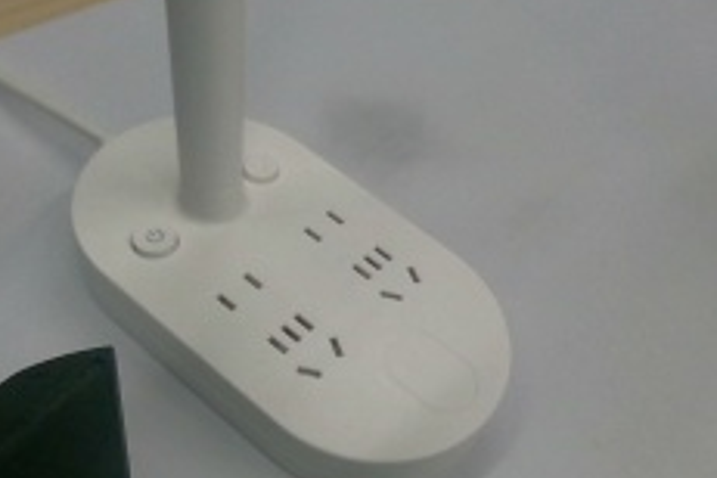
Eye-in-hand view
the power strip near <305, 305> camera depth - 23.5 centimetres
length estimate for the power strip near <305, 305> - 17.5 centimetres
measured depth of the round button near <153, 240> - 23.5 centimetres
